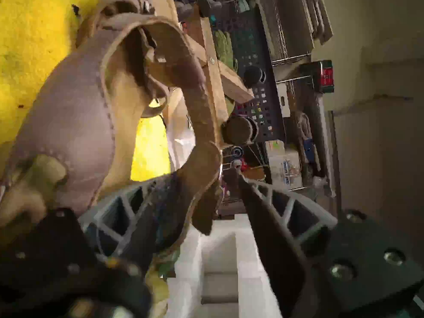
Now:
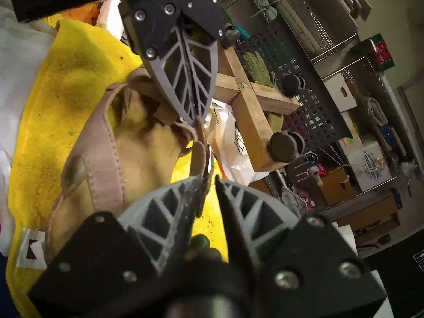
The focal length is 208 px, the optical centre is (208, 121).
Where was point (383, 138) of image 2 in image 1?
[304, 151]
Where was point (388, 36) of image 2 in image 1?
[337, 65]
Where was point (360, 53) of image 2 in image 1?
[307, 71]
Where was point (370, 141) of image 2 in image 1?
[292, 150]
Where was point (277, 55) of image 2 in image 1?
[242, 45]
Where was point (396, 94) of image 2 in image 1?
[326, 117]
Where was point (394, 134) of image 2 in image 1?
[315, 150]
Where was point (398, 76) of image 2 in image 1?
[334, 102]
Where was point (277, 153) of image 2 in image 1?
[231, 135]
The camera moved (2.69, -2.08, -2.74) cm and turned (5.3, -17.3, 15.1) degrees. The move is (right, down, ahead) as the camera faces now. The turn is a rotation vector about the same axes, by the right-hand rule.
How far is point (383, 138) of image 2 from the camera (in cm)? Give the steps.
Match in image 1: (304, 151)
Lens distortion: too large to triangulate
Estimated depth ≈ 176.3 cm
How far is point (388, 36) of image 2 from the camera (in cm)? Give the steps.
Match in image 1: (337, 65)
Lens distortion: too large to triangulate
Estimated depth ≈ 187.2 cm
